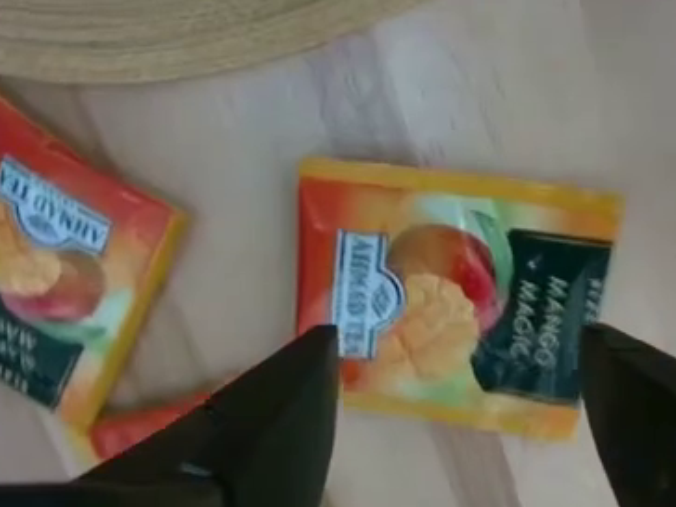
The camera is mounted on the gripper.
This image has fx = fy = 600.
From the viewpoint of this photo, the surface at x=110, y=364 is 18 cm away.
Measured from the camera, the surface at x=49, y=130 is 16 cm away.
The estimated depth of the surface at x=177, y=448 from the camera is 7 cm.
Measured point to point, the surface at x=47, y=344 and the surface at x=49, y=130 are 6 cm apart.
